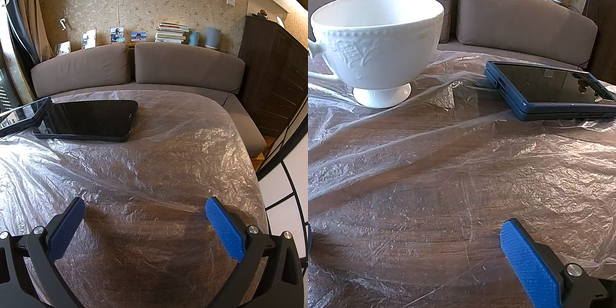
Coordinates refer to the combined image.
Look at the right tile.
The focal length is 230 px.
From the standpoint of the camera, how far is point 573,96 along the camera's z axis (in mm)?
188

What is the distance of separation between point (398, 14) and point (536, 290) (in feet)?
0.605

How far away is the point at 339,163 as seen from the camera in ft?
0.388

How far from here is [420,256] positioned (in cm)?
10.0

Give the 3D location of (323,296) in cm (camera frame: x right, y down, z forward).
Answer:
(-5.9, 6.7, 7.5)

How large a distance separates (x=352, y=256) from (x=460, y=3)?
118.7cm

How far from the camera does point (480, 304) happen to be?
0.300 feet

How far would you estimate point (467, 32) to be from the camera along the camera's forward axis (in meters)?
1.064

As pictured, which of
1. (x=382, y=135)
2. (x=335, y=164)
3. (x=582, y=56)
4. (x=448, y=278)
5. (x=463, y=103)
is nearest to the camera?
(x=448, y=278)

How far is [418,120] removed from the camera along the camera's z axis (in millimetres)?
151

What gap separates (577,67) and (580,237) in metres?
1.532

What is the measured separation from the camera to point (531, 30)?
1.091 metres

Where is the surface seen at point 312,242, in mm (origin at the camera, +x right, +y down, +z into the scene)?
(-71, 45, 88)

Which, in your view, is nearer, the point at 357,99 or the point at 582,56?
the point at 357,99

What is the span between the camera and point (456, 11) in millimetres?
1017

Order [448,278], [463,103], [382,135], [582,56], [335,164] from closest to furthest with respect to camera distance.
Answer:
1. [448,278]
2. [335,164]
3. [382,135]
4. [463,103]
5. [582,56]

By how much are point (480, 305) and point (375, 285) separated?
0.166 ft

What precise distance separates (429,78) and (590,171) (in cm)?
15.1

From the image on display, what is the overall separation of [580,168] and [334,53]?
0.594ft

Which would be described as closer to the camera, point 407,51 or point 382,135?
point 407,51

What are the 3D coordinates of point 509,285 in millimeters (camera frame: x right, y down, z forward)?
(27, 65, 100)

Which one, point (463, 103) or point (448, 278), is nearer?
point (448, 278)

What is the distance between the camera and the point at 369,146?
0.130 m
